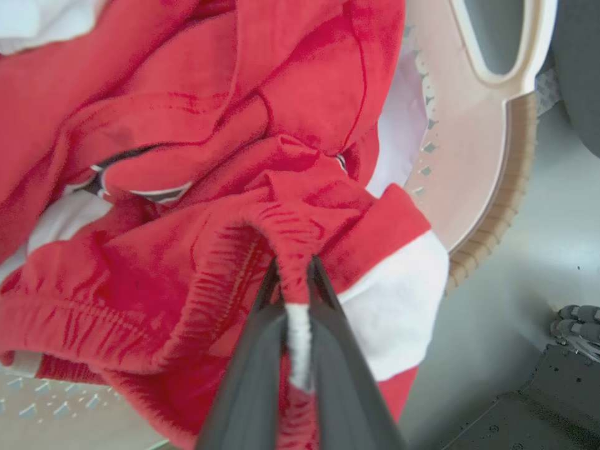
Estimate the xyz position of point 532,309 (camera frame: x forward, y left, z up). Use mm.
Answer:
(395, -304, -110)

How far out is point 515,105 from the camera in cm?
12.2

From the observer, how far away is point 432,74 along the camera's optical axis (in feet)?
0.479

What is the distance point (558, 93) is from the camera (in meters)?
0.307

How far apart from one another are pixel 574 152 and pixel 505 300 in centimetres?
21.2

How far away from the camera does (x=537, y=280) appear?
0.397m

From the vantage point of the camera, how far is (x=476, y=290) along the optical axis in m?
0.368

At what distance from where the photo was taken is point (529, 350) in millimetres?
391

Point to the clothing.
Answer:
(170, 157)

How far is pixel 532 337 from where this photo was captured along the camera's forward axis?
1.294ft

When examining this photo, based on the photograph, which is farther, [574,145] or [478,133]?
[574,145]

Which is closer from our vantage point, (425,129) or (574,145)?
(425,129)

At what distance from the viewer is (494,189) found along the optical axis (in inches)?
4.95

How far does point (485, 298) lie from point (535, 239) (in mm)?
107

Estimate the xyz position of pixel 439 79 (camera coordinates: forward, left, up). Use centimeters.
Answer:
(14.4, -6.5, 6.7)

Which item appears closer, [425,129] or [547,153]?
[425,129]

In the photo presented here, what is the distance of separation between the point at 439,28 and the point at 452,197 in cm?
7.4

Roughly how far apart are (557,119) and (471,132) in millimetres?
334
